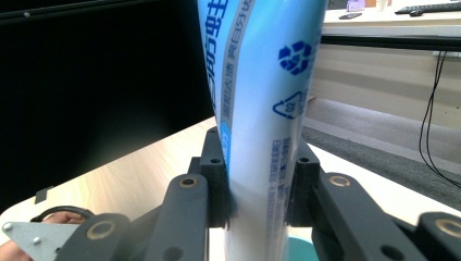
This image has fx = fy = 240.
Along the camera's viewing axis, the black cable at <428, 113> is 45.2 inches out.
